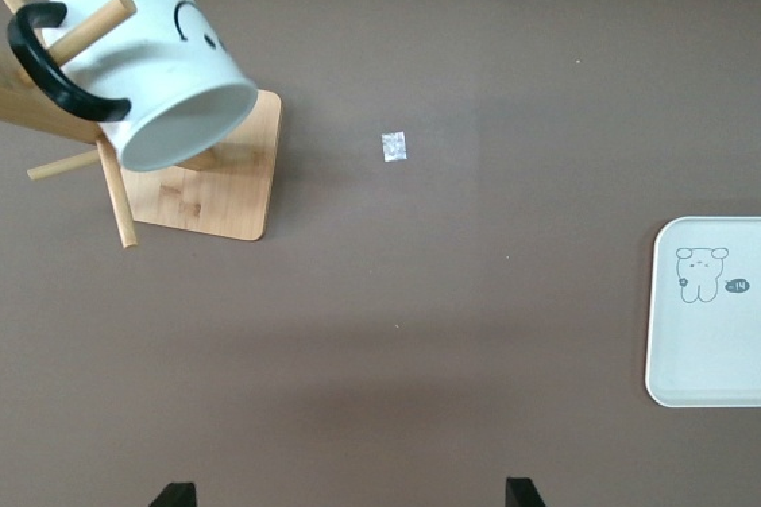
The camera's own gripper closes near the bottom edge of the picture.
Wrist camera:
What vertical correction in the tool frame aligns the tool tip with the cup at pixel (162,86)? 16.2 centimeters up
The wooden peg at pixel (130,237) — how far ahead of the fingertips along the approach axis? roughly 17.3 centimeters
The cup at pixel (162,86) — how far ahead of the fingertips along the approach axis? roughly 12.4 centimeters
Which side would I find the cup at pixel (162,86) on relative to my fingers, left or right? left
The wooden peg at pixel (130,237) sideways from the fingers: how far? 15.3 centimeters to the left
